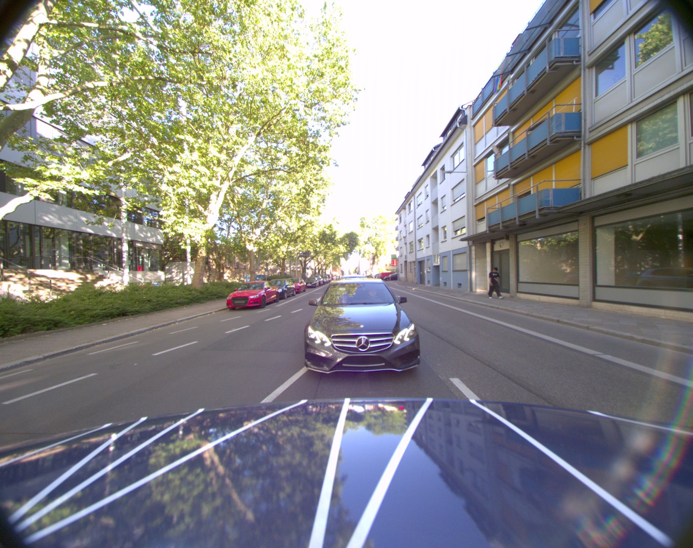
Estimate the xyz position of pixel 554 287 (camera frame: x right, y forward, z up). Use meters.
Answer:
(8.95, 10.56, -0.48)

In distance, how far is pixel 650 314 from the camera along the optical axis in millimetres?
7148

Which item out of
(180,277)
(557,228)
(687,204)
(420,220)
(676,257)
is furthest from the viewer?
(180,277)

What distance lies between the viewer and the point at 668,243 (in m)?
12.7

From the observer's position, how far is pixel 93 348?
6274 millimetres

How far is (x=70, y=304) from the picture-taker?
8.64m

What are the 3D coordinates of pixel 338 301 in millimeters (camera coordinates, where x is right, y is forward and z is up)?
(-230, 5813, -593)

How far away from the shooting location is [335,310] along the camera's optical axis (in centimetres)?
568

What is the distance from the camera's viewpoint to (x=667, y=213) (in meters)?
6.74

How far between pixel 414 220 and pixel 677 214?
27.2 metres

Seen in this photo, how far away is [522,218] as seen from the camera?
1035 centimetres

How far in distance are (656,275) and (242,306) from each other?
21.3 meters

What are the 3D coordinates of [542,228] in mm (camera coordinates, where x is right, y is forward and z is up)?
(8752, 10939, 2166)

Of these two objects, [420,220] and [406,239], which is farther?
[406,239]

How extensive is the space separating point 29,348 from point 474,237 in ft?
61.3

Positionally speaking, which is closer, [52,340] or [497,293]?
[52,340]

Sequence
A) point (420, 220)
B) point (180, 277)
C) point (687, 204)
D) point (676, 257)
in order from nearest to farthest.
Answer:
point (687, 204), point (676, 257), point (420, 220), point (180, 277)

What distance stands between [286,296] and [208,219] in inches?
273

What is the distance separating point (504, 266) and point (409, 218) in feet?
77.1

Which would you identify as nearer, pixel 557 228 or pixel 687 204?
pixel 687 204

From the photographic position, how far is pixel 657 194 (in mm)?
6618

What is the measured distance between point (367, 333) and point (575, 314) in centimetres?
924

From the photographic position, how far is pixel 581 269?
9119 mm
